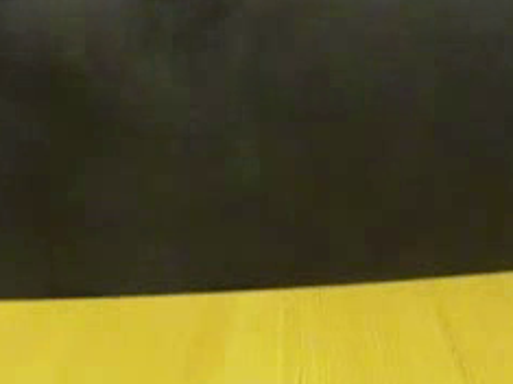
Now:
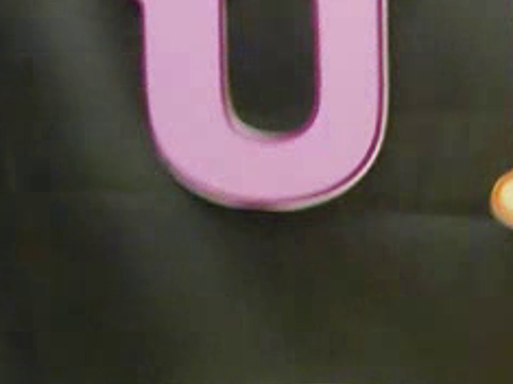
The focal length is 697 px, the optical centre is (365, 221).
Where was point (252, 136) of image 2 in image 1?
out of view
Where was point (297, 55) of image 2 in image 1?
out of view
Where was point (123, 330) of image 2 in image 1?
out of view
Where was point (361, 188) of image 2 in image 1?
out of view
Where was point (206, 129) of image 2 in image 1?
out of view
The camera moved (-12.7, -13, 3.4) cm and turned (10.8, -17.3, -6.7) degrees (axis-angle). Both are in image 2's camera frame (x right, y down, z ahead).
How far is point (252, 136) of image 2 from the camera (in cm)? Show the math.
In image 1: out of view, so can't triangulate
Depth by eye ~ 62.7 cm
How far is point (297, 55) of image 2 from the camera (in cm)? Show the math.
In image 1: out of view, so can't triangulate
Depth by eye ~ 61.2 cm
